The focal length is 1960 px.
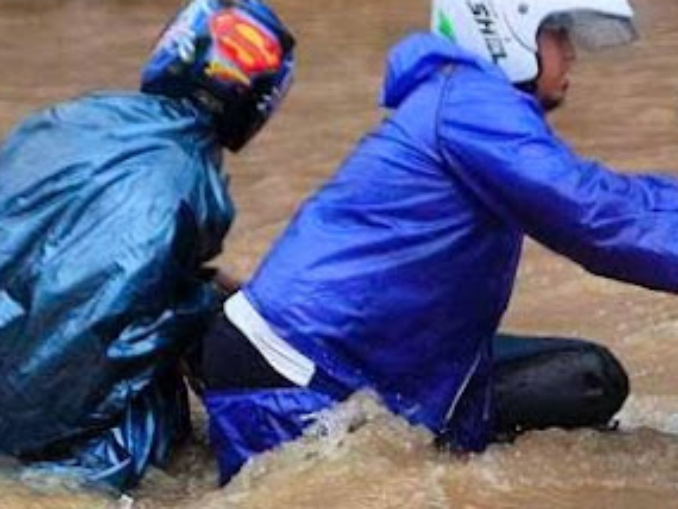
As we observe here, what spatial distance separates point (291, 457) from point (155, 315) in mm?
458

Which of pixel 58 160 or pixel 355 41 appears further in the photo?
pixel 355 41

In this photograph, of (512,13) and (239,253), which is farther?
(239,253)

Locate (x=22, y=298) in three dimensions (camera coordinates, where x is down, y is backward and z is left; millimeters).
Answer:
(93, -4169, 668)

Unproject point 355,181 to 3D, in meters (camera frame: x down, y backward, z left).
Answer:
(-0.15, -3.95, -0.03)

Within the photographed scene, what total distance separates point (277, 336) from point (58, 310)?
499 millimetres

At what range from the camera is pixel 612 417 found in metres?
4.30

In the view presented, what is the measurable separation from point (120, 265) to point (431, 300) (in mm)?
671

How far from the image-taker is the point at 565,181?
12.0 feet

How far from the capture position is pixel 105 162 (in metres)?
4.24

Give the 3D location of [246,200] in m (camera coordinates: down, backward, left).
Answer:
(-0.23, -8.31, 0.39)

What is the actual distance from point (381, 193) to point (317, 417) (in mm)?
469

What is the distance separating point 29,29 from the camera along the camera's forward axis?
56.9 ft

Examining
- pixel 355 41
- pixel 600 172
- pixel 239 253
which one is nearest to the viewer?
pixel 600 172

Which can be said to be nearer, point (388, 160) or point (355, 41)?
point (388, 160)

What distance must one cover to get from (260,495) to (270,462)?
9 cm

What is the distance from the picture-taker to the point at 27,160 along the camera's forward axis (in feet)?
14.3

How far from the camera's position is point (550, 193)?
3655mm

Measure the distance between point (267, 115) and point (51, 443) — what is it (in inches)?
34.6

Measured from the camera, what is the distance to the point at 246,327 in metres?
3.96

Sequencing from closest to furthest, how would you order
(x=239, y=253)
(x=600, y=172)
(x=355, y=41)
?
(x=600, y=172) < (x=239, y=253) < (x=355, y=41)

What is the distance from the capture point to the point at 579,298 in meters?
6.24

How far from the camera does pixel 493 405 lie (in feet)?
13.7
